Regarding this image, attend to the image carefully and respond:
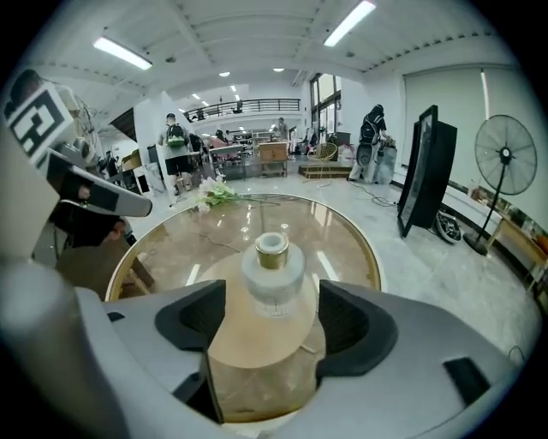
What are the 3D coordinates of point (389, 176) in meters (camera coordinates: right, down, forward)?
(2.437, -0.850, 2.135)

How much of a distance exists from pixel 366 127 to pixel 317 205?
2.542 metres

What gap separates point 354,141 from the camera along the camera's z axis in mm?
2932

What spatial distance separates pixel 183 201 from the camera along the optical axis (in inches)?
77.27

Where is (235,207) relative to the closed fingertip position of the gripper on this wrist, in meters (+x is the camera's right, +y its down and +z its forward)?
(-0.130, -0.083, 0.338)

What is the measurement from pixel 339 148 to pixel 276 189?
2355 mm

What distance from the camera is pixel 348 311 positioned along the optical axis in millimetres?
57

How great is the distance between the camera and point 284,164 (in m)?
2.780

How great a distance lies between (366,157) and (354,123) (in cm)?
177.4

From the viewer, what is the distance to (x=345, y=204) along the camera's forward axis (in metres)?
1.429

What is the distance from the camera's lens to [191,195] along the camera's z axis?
221.7 cm

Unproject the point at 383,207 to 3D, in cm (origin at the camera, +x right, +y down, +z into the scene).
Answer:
(131.8, -10.2, 128.7)

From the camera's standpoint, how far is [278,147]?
246.4 cm

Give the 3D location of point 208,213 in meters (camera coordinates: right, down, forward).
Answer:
(-0.225, -0.012, 0.419)

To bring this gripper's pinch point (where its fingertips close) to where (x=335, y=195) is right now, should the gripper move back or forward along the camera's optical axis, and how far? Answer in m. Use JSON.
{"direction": "forward", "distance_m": 1.610}

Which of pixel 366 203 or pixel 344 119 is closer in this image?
pixel 366 203

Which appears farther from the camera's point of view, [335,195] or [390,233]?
[335,195]

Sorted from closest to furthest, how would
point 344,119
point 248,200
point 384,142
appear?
point 248,200
point 384,142
point 344,119

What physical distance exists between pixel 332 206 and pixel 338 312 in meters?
1.498

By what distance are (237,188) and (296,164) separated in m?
1.722

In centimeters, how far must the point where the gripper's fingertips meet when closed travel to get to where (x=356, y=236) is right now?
24.9

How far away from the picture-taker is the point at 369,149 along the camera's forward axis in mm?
1903

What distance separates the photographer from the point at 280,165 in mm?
2834

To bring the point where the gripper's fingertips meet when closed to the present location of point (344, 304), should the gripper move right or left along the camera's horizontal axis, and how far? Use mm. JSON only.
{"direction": "right", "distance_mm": 47}

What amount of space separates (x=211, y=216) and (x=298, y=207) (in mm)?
297

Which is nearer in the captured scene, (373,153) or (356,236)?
(356,236)

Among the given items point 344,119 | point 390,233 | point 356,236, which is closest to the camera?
point 356,236
